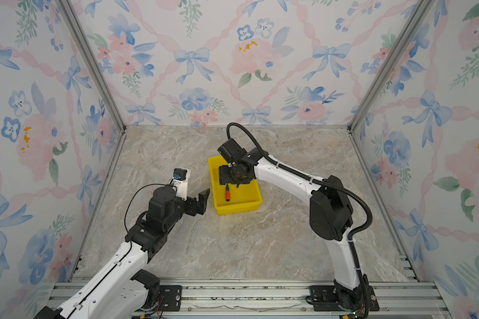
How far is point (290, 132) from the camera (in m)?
1.21
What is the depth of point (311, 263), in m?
0.82
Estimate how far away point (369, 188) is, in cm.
101.6
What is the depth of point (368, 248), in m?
0.86
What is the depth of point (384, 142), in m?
1.03
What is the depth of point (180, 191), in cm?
70.2
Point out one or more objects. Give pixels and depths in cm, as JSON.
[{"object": "aluminium base rail frame", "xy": [277, 292], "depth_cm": 77.6}]
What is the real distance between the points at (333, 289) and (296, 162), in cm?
50.7
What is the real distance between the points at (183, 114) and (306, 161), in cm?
63.0
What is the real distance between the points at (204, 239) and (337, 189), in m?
0.52
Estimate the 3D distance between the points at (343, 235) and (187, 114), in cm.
87.5
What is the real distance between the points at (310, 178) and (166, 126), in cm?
84.6
